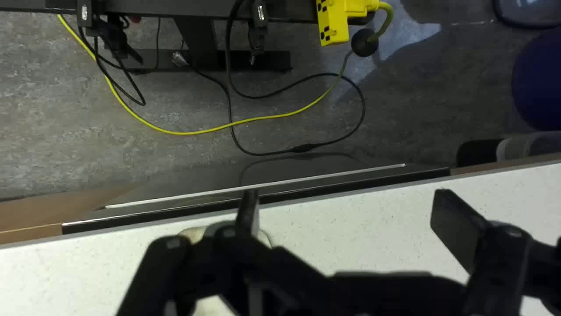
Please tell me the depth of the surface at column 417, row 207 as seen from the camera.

Somewhere near 45.2 cm.

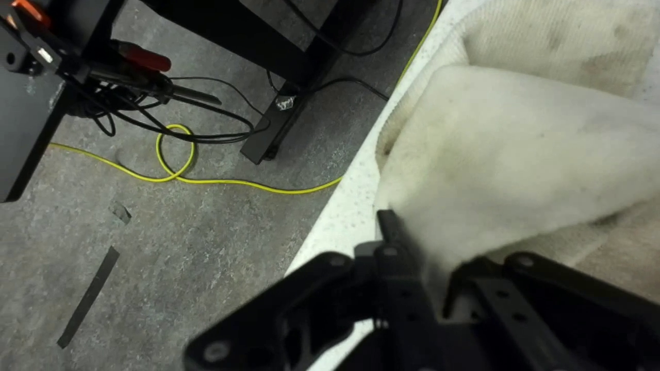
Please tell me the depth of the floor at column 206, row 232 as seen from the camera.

Somewhere near 122.1 cm.

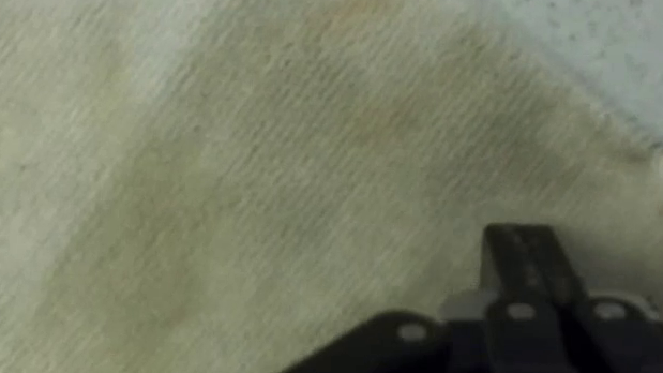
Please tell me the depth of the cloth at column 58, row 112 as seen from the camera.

Somewhere near 17.0 cm.

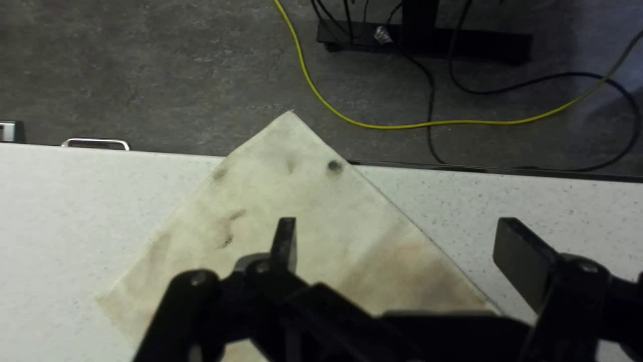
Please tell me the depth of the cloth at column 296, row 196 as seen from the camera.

Somewhere near 32.9 cm.

